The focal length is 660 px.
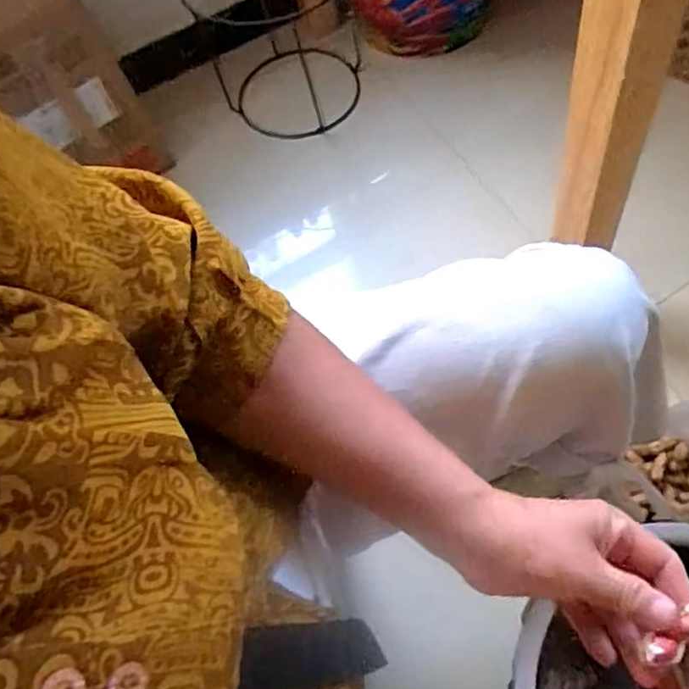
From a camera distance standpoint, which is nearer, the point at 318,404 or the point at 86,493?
the point at 86,493

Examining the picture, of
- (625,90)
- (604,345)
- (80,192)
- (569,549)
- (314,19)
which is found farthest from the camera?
(314,19)

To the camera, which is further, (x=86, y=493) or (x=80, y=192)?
(x=80, y=192)

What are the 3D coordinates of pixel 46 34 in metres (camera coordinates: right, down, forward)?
(-0.390, -0.412, 0.883)

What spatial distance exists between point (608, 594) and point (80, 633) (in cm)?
25.9

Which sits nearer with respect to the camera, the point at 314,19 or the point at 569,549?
the point at 569,549

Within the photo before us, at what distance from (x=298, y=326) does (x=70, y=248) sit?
0.145 m

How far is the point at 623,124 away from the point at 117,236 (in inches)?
19.12

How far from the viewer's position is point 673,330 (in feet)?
2.868

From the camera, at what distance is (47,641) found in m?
0.224

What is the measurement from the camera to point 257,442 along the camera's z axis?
387 millimetres

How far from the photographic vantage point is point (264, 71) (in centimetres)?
127.3

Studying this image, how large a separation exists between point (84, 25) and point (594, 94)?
28.87 inches

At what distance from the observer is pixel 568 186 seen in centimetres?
65.2

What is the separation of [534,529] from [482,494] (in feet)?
0.108

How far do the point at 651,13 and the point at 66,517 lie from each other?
1.700 feet

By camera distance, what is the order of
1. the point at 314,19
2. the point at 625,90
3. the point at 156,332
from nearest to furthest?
the point at 156,332, the point at 625,90, the point at 314,19

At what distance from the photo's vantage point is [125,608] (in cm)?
24.3

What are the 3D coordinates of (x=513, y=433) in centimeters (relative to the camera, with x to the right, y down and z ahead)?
(11.8, 6.1, 45.3)

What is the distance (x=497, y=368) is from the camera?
421 mm

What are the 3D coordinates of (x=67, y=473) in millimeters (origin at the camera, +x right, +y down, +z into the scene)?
(-86, 39, 223)

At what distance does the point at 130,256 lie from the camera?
0.989 feet

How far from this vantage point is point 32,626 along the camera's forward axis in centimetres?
22.5
